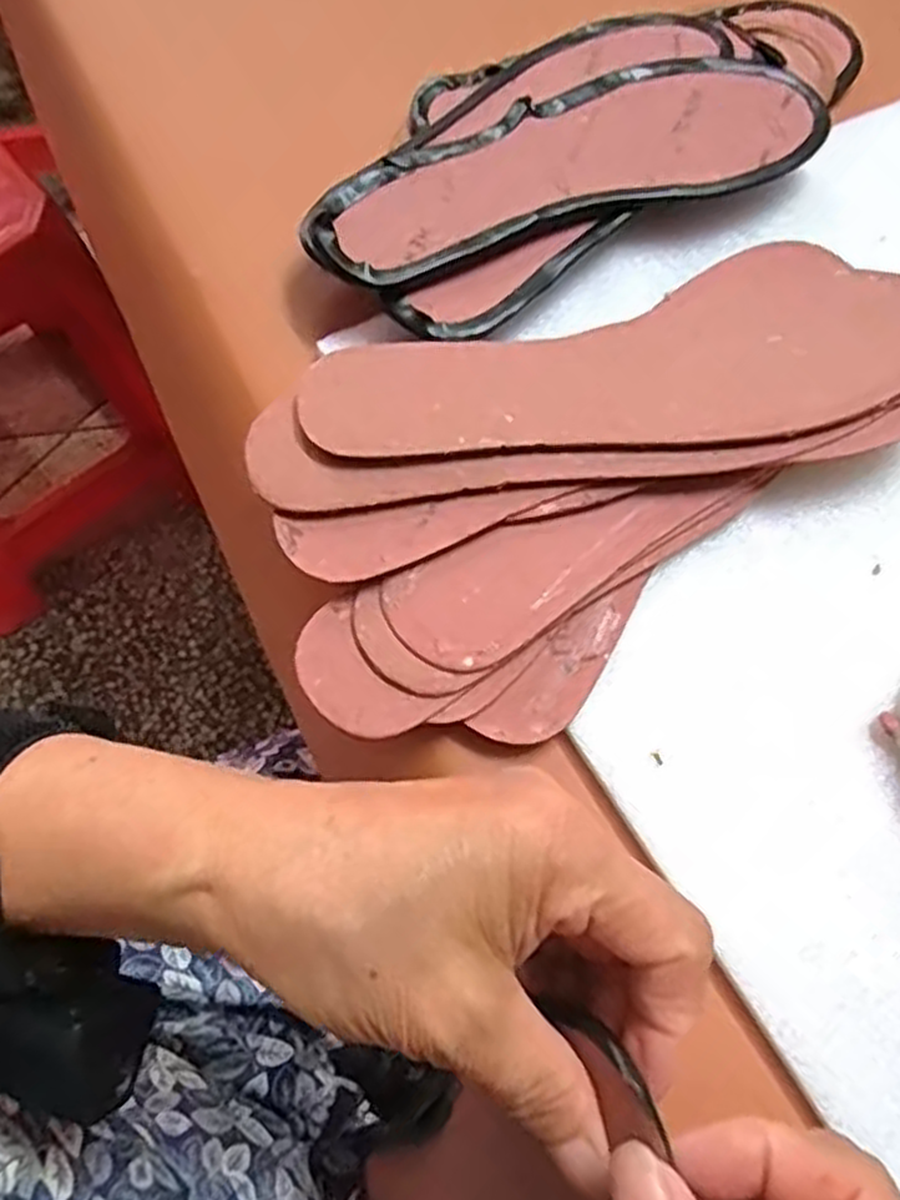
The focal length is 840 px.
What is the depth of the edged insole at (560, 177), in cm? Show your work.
Endpoints: (302, 242), (815, 92)
Physical size ≈ 22.1 cm
Size in pixels = √((815 - 302)² + (242 - 92)²) = 534 px
Distance from the camera = focal length × physical size / size in pixels = 840 × 22.1 / 534 = 34.8 cm
